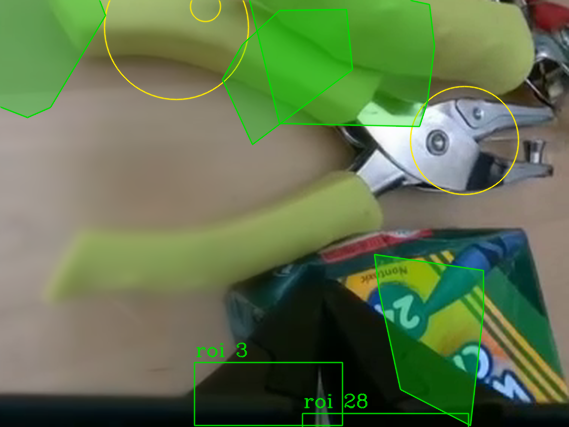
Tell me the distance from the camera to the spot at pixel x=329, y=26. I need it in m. about 0.102 meters
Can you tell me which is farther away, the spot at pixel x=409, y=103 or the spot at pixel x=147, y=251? the spot at pixel x=409, y=103
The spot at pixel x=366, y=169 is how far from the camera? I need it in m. about 0.120 meters
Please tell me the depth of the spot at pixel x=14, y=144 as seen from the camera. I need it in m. about 0.103 meters
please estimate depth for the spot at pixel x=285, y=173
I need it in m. about 0.122 meters
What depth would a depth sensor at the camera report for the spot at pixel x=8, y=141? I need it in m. about 0.103 meters
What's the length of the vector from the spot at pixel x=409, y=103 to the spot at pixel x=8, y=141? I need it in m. about 0.095 meters
